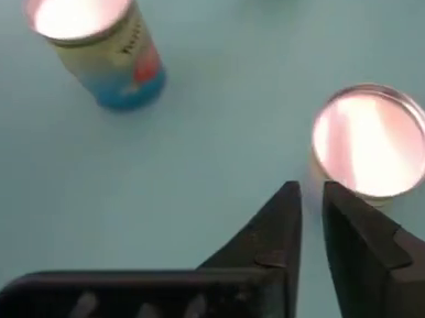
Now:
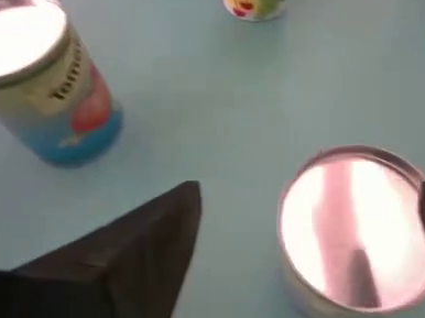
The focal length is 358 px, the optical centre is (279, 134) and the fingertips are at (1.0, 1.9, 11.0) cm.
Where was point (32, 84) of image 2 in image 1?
[108, 42]
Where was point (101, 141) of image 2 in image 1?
[152, 89]
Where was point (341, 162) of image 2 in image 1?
[357, 97]
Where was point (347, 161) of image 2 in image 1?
[362, 97]
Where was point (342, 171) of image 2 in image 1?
[358, 104]
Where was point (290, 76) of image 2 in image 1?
[306, 33]
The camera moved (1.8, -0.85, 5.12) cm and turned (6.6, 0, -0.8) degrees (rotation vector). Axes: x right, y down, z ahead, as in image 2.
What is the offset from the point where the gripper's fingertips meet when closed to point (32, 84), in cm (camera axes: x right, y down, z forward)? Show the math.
In image 1: (108, 42)
Lens distortion: small
Without the rotation = (108, 42) rotated by (-6.6, 0, 0.8) degrees = (113, 83)
Disparity in x = 113 - 32 = 81 px
Pixels from centre = 113 - 279 = -166 px
Depth = (focal length * move right - pixels from centre * move ahead) / disparity = (358 * 1.8 - (-166) * 5.12) / 81 = (644.4 - (-849.92)) / 81 = 1494.32 / 81 = 18.4 cm
Right of the camera: about -12.9 cm
Down from the camera: about -2.6 cm
Offset = (right, down, depth) - fingertips = (-12.9, -2.6, 18.4) - (1.0, 1.9, 11.0) = (-13.9, -4.5, 7.4) cm
Between the fingers? no
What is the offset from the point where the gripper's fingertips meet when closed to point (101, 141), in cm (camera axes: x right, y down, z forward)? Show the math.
In image 1: (152, 89)
Lens distortion: small
Without the rotation = (152, 89) rotated by (-6.6, 0, 0.8) degrees = (153, 129)
Disparity in x = 153 - 101 = 52 px
Pixels from centre = 153 - 279 = -126 px
Depth = (focal length * move right - pixels from centre * move ahead) / disparity = (358 * 1.8 - (-126) * 5.12) / 52 = (644.4 - (-645.12)) / 52 = 1289.52 / 52 = 24.8 cm
Right of the camera = (x - centre x) * depth / focal length = (101 - 279) * 24.8 / 358 = -12.3 cm
Down from the camera = (y - centre y) * depth / focal length = (141 - 134) * 24.8 / 358 = 0.5 cm
Offset = (right, down, depth) - fingertips = (-12.3, 0.5, 24.8) - (1.0, 1.9, 11.0) = (-13.3, -1.4, 13.8) cm
Between the fingers? no
